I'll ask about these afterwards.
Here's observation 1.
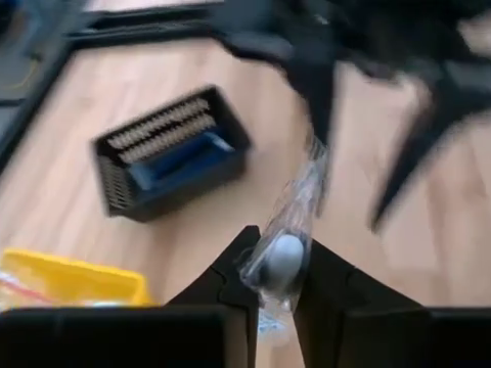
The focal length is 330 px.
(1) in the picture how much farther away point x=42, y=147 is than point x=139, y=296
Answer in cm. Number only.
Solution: 19.6
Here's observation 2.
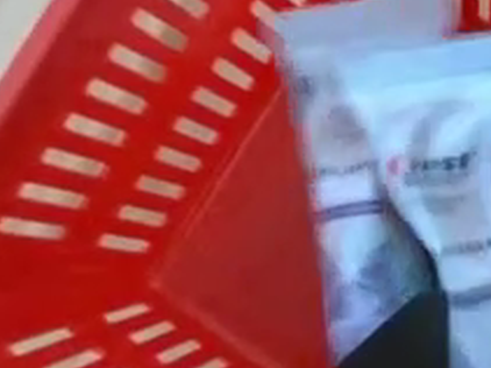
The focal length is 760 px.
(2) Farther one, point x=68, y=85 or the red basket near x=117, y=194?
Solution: red basket near x=117, y=194
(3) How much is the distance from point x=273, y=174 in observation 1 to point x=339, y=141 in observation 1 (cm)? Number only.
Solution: 8.1
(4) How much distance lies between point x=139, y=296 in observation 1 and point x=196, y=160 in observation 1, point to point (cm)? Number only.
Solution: 17.6
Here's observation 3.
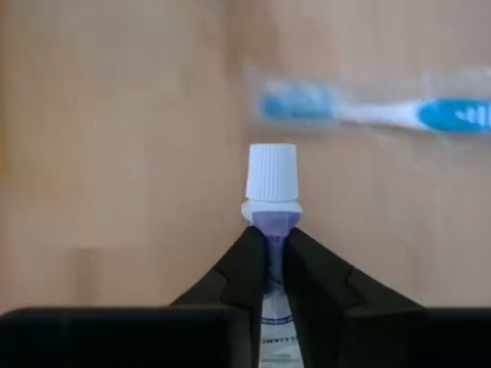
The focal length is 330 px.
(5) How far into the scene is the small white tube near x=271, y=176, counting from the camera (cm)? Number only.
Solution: 10.1
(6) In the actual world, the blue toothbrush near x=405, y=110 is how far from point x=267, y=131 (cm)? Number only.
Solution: 5.8
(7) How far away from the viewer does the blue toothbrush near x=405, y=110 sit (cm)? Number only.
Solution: 13.7
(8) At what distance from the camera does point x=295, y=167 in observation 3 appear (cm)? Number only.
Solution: 10.4
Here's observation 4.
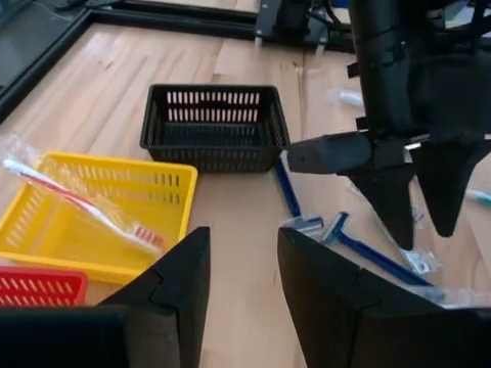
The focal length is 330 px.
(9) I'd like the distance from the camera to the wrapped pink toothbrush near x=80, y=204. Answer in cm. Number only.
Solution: 28.8
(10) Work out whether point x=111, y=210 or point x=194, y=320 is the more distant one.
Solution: point x=111, y=210
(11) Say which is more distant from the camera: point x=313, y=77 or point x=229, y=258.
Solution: point x=313, y=77
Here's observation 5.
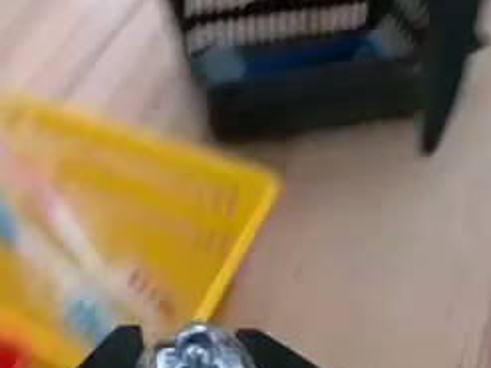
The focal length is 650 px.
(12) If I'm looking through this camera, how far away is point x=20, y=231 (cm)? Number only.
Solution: 27.1
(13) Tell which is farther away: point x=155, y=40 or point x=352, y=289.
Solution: point x=155, y=40
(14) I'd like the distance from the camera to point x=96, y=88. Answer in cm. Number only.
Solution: 40.7
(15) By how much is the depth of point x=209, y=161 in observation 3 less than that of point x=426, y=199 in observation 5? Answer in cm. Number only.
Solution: 21.0
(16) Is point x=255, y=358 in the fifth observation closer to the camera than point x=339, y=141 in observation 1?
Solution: Yes.
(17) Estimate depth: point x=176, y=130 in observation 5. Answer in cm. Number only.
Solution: 38.4
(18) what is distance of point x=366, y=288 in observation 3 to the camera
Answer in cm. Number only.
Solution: 6.5
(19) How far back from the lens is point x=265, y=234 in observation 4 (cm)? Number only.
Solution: 33.9
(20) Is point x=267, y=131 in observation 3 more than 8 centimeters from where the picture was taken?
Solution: Yes.
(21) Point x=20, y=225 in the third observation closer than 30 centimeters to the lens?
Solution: Yes.
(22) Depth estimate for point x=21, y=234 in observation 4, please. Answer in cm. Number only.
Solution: 26.8
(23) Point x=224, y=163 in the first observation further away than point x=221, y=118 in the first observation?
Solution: No.
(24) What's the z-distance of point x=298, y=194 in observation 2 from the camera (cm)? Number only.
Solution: 16.8
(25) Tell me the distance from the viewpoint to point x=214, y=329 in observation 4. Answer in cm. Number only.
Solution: 27.3
